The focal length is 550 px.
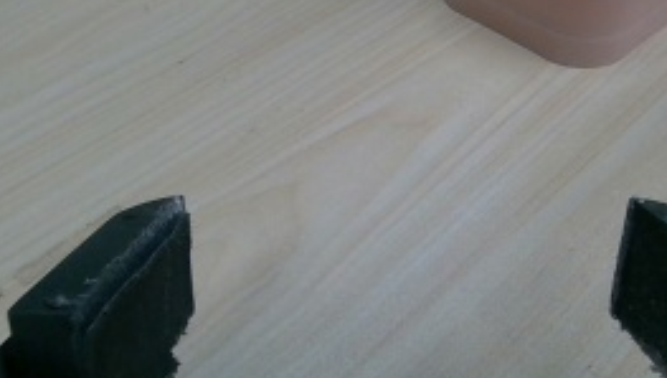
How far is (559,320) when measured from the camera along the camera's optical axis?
15.0 cm

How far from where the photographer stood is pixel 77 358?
64mm

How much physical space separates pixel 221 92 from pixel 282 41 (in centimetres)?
3.7

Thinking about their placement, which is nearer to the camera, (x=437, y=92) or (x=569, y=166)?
(x=569, y=166)

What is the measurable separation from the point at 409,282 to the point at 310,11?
0.145m

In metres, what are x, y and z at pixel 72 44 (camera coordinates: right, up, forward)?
(-0.124, 0.069, 0.265)

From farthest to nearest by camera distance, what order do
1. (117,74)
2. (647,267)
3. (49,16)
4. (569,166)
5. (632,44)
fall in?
(49,16)
(117,74)
(632,44)
(569,166)
(647,267)

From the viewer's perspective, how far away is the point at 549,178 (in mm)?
179

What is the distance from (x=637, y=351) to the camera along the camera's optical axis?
0.465 ft

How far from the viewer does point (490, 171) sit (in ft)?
0.604

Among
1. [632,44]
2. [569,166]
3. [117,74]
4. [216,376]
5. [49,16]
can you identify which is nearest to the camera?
[216,376]

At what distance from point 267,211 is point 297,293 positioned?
0.110 feet

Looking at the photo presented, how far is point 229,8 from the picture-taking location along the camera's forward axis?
0.264 meters

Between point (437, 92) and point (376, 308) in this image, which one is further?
point (437, 92)

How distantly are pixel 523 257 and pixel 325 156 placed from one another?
7.7 cm

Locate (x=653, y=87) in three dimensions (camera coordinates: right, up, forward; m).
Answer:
(0.117, 0.037, 0.195)

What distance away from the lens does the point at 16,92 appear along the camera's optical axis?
249mm

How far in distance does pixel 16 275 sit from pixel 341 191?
0.371ft

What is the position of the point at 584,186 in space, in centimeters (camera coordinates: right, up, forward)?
(8.1, 0.1, 17.5)

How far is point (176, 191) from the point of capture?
200 mm

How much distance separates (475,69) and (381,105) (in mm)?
40

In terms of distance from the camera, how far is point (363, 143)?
0.200 metres
